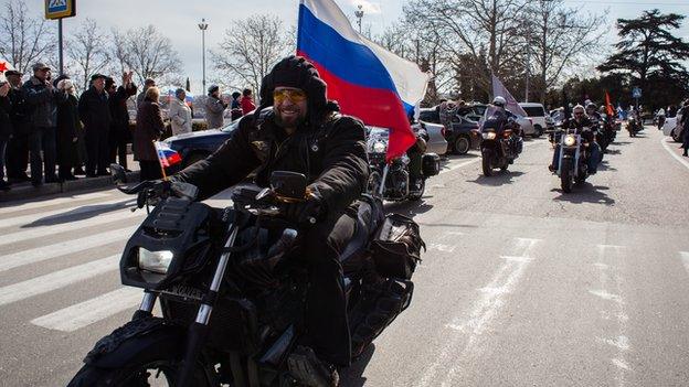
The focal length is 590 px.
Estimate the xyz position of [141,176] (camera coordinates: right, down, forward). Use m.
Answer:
(-4.06, -0.33, 11.90)

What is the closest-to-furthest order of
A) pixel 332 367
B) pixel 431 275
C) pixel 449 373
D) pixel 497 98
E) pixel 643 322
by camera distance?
pixel 332 367
pixel 449 373
pixel 643 322
pixel 431 275
pixel 497 98

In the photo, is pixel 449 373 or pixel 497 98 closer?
pixel 449 373

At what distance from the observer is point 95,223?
797cm

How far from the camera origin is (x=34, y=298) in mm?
4938

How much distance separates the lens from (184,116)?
14.0m

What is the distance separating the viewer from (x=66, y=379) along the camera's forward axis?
3.48 metres

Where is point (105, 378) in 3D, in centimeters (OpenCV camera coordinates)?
(-86, 67, 214)

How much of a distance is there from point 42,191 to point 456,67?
155ft

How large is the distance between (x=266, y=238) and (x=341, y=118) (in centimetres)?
90

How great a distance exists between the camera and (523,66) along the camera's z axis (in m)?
52.8

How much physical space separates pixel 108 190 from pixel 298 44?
7344mm

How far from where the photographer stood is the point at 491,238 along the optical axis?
24.5 ft

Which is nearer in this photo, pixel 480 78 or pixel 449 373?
pixel 449 373

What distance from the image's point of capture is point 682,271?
6055mm

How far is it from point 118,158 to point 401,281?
11.9 metres

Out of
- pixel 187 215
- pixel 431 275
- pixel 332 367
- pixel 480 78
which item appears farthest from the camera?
pixel 480 78

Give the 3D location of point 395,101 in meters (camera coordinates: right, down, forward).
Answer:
(0.48, -0.86, 5.57)

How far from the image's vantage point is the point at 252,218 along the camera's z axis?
101 inches

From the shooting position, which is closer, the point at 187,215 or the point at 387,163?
the point at 187,215

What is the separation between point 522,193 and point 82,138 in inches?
346

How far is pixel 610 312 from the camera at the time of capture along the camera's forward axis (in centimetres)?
479

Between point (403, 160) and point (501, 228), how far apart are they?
6.62 feet
